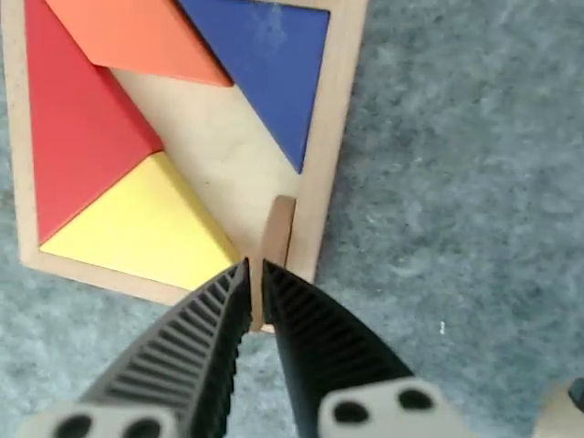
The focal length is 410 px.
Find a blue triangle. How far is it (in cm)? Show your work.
Pixel: (269, 64)
Endpoints: (238, 86), (327, 24)
Size in the image = √((327 - 238)² + (86 - 24)²) = 108 px
Actual size ≈ 3.2 cm
Distance = focal length · actual size / size in the image = 410 · 3.2 / 108 = 12.1 cm
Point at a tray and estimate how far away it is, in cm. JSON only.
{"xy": [342, 119], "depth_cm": 12.7}
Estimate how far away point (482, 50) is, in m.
0.119
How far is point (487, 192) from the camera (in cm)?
13.1
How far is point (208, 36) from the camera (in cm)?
12.7
